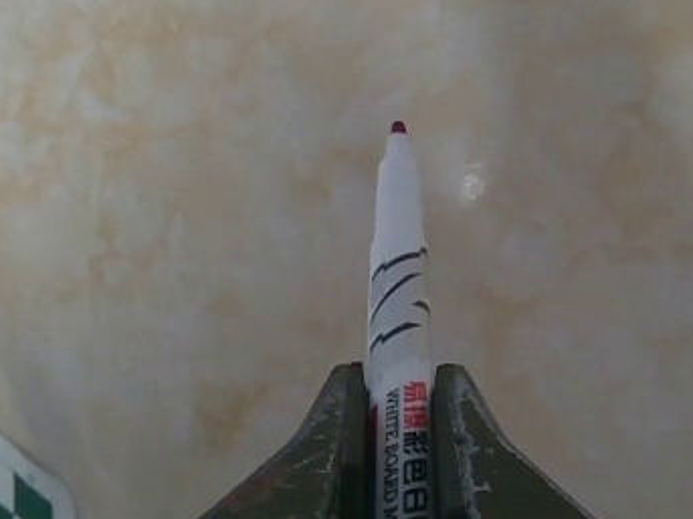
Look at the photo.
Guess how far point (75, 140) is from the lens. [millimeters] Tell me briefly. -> Point (75, 140) has a depth from the camera of 401 mm.
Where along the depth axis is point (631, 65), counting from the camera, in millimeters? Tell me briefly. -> Looking through the camera, point (631, 65) is about 239 mm away.
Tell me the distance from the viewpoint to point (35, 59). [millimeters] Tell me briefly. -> Relative to the camera, point (35, 59) sits at a depth of 401 mm.
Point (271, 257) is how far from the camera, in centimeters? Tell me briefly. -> In this image, the depth of point (271, 257) is roughly 35 cm.
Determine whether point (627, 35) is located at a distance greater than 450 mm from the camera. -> No.
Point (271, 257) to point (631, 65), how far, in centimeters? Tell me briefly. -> The estimated distance from point (631, 65) to point (271, 257) is 17 cm.
